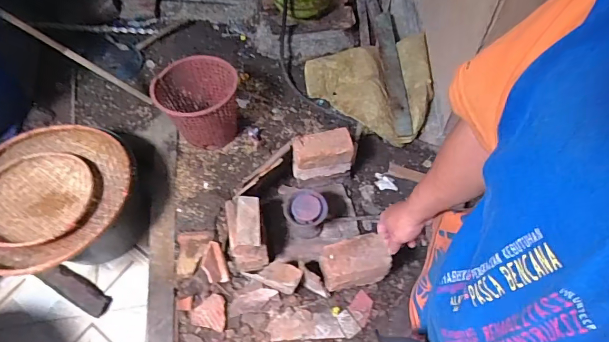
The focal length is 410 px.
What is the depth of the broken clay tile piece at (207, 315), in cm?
133.5
